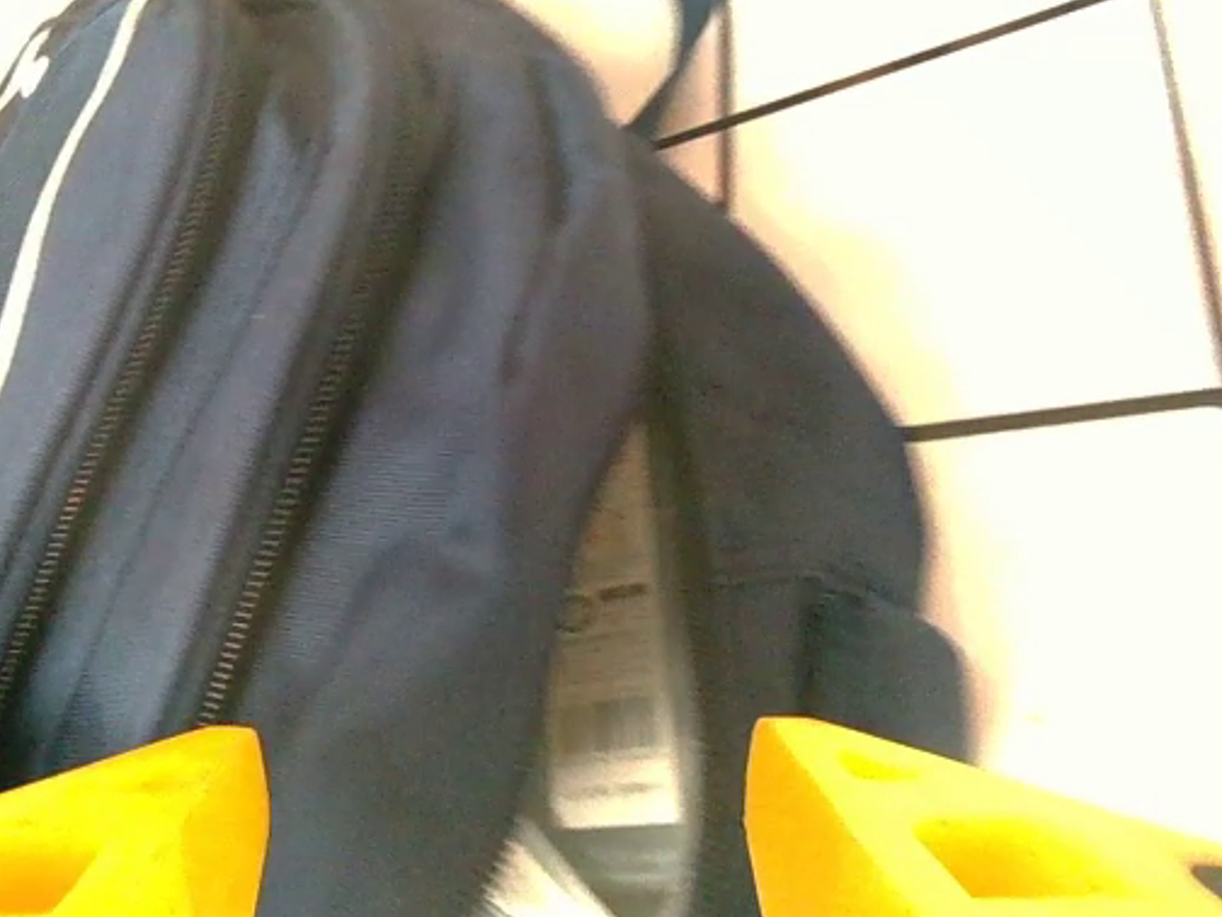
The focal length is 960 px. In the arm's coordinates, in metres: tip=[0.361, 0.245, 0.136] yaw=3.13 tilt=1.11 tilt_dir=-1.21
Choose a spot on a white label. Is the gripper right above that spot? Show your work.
White label: pixel (612, 665)
Going straight down, the gripper lands at: (899, 857)
Gap right in the image ≈ -0.032 m
Gap up in the image ≈ 0.033 m
Image right, in the arm's axes = (cos(yaw), sin(yaw)) = (cos(3.13), sin(3.13)) = (-1.000, 0.012)
Image up, in the arm's axes = (-sin(yaw), cos(yaw)) = (-0.012, -1.000)
Move = gap right × image right + gap up × image up = -0.032 × (-1.000, 0.012) + 0.033 × (-0.012, -1.000) = (0.032, -0.033) m
Goal = tip + move = (0.361, 0.245) + (0.032, -0.033) = (0.393, 0.212) m
Distance to move = √(0.032² + (-0.033)²) = 0.046 m
Lined up (within 0.02 m)? 0.046 ≥ 0.02, so no
